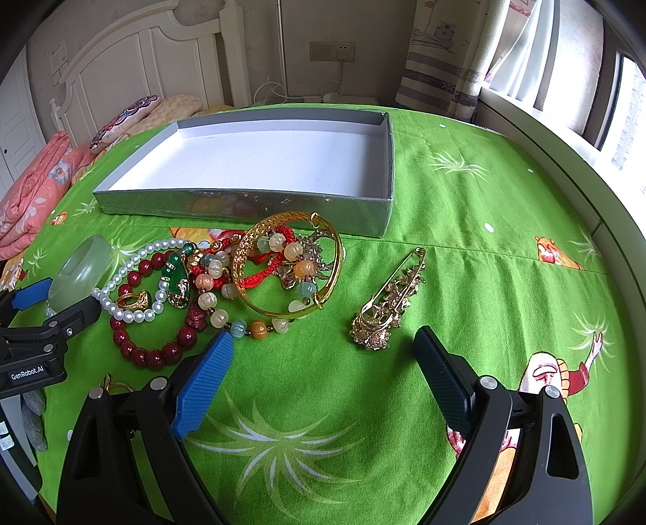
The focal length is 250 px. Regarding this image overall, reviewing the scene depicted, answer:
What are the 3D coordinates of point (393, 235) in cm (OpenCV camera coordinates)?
(4.5, -2.1, 15.9)

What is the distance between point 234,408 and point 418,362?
3.52 inches

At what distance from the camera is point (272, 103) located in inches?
30.62

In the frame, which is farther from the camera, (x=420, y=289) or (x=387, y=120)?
(x=387, y=120)

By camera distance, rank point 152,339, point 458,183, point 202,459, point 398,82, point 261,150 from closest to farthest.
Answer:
point 202,459, point 152,339, point 458,183, point 261,150, point 398,82

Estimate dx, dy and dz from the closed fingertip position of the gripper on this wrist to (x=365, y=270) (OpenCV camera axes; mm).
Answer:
(22, -35, 13)

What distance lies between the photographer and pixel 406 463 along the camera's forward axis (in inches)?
3.15

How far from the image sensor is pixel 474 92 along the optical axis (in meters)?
0.348

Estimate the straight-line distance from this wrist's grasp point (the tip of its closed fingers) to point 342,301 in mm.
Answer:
20

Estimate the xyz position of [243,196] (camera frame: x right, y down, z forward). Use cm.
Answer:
(-5.1, -4.4, 14.6)

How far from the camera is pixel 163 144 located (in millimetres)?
257

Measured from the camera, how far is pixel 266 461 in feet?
0.270

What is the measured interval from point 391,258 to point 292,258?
0.198 feet

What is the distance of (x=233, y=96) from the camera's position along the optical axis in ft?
2.690

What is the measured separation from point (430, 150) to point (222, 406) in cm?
29.5

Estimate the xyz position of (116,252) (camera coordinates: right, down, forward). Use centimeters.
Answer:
(-17.7, -1.2, 15.6)

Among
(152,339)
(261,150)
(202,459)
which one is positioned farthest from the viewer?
(261,150)

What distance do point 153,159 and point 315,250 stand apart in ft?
0.902

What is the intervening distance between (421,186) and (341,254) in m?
0.119

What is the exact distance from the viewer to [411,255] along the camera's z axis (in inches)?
5.82

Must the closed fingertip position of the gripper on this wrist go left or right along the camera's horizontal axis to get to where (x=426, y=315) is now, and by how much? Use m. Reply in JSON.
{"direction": "right", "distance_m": 0.053}

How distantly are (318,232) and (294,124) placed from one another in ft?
0.653

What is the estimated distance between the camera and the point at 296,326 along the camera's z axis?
0.406ft

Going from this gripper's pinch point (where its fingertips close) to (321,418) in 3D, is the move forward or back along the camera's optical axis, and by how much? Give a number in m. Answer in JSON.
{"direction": "back", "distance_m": 0.034}

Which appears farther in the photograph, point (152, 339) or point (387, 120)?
point (387, 120)

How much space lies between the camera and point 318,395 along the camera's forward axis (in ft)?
0.335

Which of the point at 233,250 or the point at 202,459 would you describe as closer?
the point at 202,459
